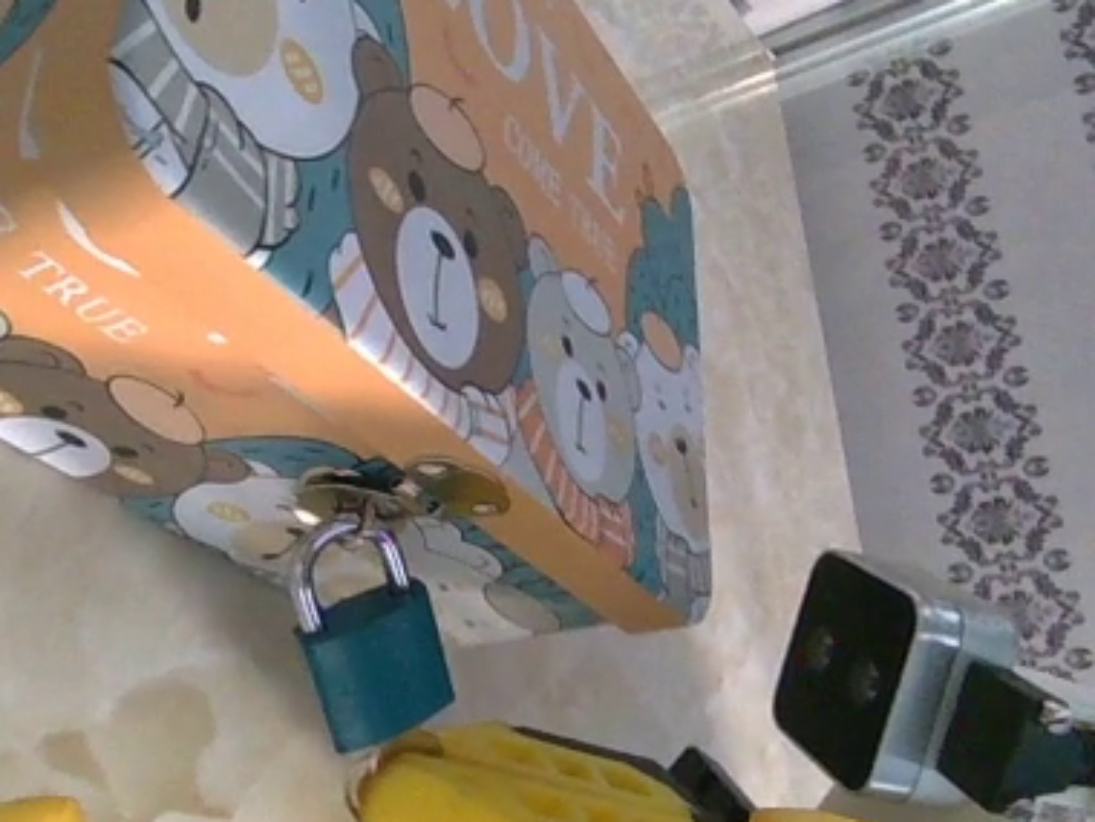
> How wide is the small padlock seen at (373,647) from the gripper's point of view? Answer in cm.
About 2.4 cm, judging by the image.
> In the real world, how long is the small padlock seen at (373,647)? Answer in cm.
Probably 4.0 cm.
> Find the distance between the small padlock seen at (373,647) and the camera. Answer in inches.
7.9 in or so.
